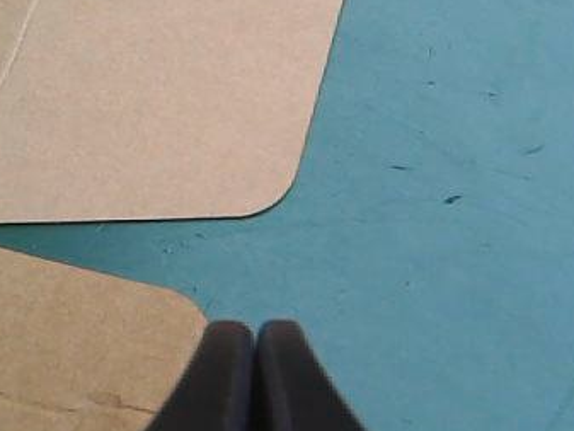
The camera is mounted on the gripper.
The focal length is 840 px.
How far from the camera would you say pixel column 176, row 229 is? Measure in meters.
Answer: ~0.249 meters
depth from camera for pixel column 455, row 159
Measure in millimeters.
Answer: ~268 millimeters
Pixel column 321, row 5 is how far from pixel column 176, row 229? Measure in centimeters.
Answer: ~9.5 centimeters
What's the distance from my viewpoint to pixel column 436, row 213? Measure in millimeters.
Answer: ~260 millimeters
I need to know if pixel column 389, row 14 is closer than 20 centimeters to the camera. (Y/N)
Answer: N
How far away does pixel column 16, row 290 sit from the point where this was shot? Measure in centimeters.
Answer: ~23.7 centimeters
